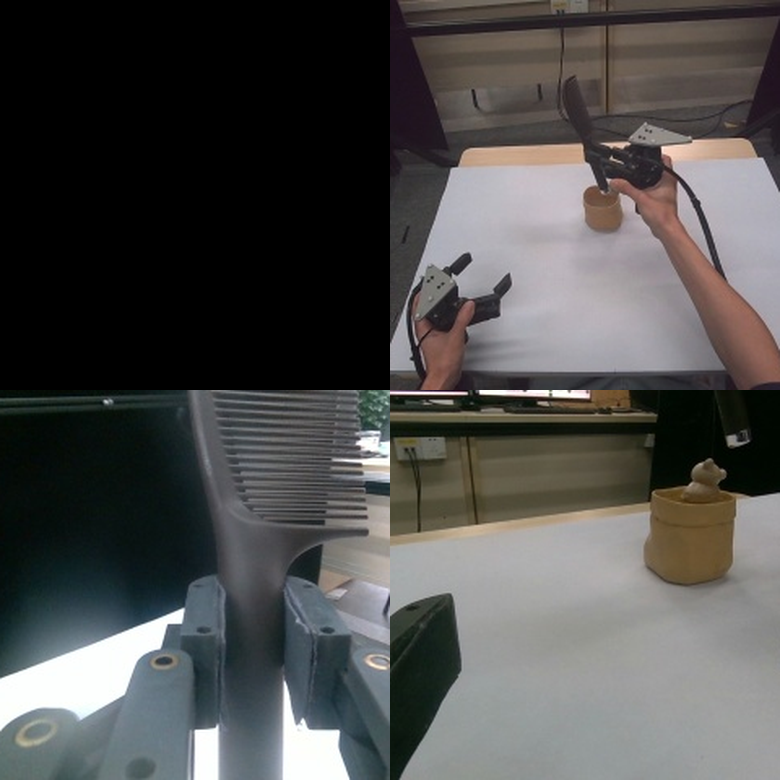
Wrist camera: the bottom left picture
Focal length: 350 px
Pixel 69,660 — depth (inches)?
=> Estimated at 18.2 in.
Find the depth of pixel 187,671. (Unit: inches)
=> 2.6 in, roughly.
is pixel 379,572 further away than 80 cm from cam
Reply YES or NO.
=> YES.
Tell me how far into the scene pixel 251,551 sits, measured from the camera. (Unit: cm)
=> 8.2 cm.
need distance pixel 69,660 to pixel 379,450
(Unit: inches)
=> Around 68.7 in.
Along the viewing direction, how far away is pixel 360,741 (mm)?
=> Looks like 63 mm.
